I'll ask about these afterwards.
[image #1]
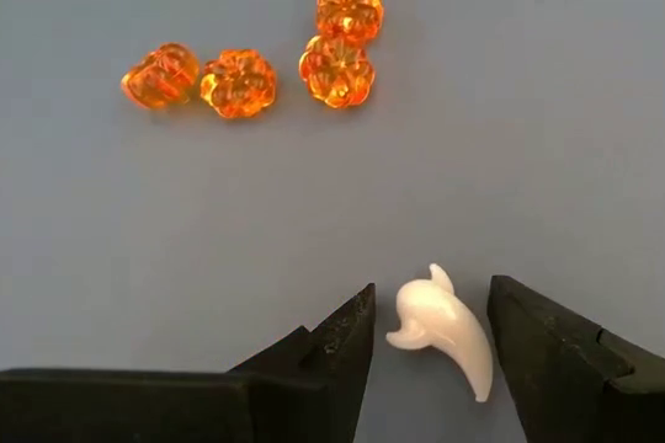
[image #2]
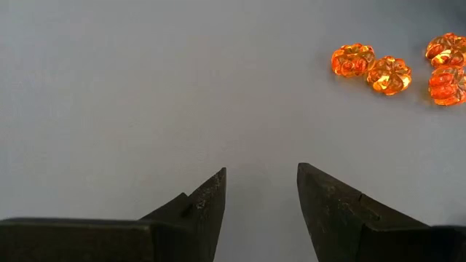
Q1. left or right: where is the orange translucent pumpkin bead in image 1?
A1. left

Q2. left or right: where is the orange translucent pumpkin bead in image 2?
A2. right

